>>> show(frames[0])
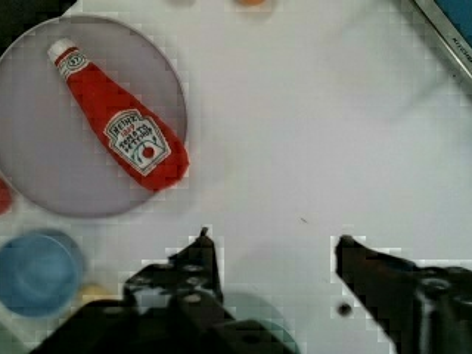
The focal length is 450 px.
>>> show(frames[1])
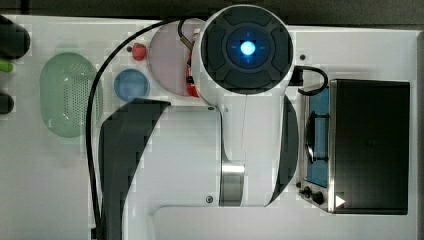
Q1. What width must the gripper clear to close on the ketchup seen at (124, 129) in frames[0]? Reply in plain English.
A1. The true width of the ketchup seen at (124, 129) in frames[0] is 6.0cm.

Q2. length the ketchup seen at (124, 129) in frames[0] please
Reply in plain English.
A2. The true length of the ketchup seen at (124, 129) in frames[0], not its pixel size, is 22.0cm.

